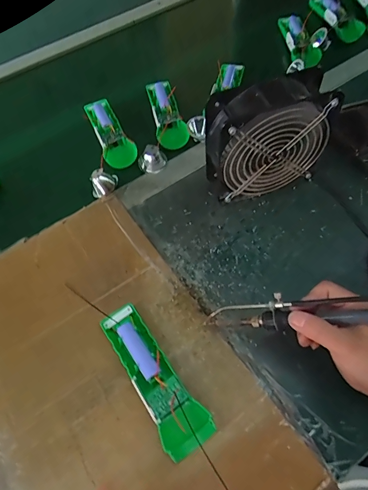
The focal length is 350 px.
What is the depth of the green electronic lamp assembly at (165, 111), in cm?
55.1
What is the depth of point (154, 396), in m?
0.348
